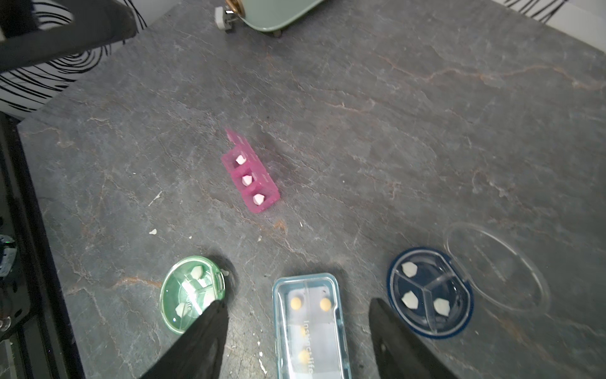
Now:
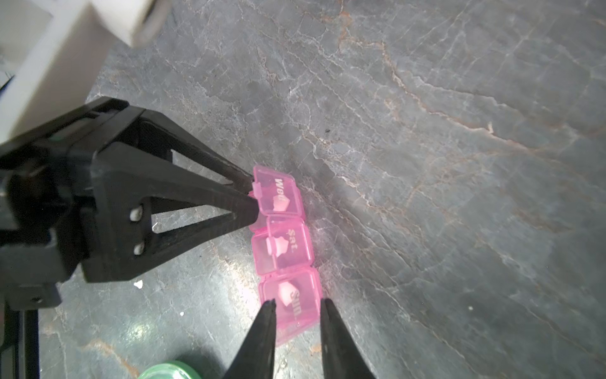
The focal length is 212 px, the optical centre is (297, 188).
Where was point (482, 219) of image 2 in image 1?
[344, 143]
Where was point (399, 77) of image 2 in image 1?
[301, 86]
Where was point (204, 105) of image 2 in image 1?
[185, 114]
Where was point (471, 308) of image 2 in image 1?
[343, 181]
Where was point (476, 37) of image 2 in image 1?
[333, 65]
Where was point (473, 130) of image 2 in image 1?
[336, 106]
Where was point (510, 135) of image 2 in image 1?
[351, 106]
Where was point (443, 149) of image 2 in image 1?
[325, 117]
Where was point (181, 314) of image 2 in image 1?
[189, 237]
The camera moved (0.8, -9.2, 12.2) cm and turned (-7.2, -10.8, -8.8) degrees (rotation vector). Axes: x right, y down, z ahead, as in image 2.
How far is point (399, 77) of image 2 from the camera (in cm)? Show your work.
Match in image 1: (301, 86)
Lens distortion: small, but non-square pixels can throw off triangulation
Depth ≈ 16.7 cm
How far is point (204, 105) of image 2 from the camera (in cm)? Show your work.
Match in image 1: (185, 114)
Lens distortion: small
Corrected for the turn = (185, 114) rotated by (7.2, 10.8, 8.8) degrees = (241, 76)
Disparity in x = 241 − 204 = 37 px
Pixels from centre = 241 − 297 = -56 px
Depth = (focal length × move right − pixels from centre × move ahead) ÷ disparity = (212 × 0.8 − (-56) × 12.2) ÷ 37 = (169.6 − (-683.2)) ÷ 37 = 852.8 ÷ 37 = 23.0 cm
